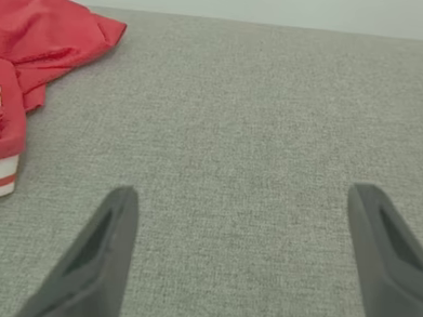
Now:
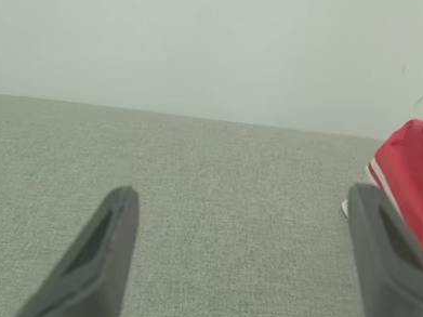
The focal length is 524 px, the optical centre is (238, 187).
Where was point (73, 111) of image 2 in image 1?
[132, 16]
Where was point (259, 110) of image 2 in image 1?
[324, 19]
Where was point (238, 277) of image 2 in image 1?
[325, 173]
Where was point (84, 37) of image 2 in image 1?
out of view
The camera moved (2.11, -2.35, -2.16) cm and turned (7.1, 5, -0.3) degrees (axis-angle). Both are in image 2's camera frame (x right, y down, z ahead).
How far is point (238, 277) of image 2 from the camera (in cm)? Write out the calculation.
In image 1: (325, 173)
Lens distortion: small
Without the rotation = (325, 173) rotated by (-7.1, -5, 0.3) degrees = (279, 238)
Disparity in x = 279 - 238 = 41 px
Pixels from centre = 279 - 238 = 41 px
Depth = (focal length * move right - pixels from centre * move ahead) / disparity = (524 * 2.11 - 41 * (-2.16)) / 41 = (1105.64 - (-88.56)) / 41 = 1194.2 / 41 = 29.1 cm
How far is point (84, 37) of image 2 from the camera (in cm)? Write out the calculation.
In image 1: out of view, so can't triangulate
Depth: about 63.1 cm
